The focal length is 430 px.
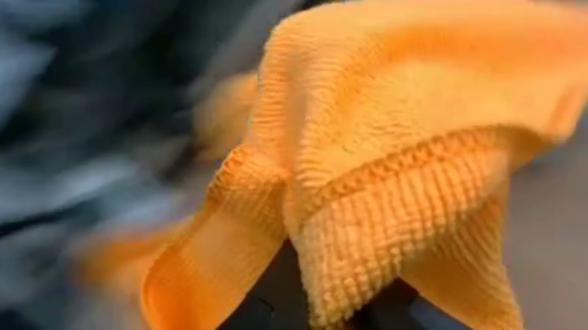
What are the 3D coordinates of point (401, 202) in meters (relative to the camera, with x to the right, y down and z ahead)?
(0.020, 0.007, 0.079)

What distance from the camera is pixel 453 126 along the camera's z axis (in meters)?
0.09

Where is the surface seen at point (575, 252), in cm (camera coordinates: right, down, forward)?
(21.6, 6.8, 33.0)

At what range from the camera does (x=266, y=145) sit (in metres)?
0.11

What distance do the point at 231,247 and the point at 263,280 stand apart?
0.04 meters

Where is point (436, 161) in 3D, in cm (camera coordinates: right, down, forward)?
(2.7, -0.1, 8.3)

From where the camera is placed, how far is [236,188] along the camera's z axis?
0.11 metres

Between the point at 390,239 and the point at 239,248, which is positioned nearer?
the point at 390,239

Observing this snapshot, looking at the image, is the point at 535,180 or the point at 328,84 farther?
the point at 535,180

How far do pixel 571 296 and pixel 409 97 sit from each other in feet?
1.01

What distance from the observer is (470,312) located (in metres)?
0.10

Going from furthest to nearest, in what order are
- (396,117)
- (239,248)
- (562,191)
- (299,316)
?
1. (562,191)
2. (239,248)
3. (396,117)
4. (299,316)

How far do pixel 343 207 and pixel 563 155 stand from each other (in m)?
0.37

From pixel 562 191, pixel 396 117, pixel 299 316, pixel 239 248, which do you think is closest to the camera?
pixel 299 316

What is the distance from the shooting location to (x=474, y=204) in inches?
3.20

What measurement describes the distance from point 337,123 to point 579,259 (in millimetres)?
324

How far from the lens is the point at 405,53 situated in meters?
0.10

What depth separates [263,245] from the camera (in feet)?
0.36

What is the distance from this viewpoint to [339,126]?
0.293 ft

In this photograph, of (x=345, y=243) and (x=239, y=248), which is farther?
(x=239, y=248)

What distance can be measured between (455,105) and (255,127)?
1.93 inches

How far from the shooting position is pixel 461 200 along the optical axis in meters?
0.08
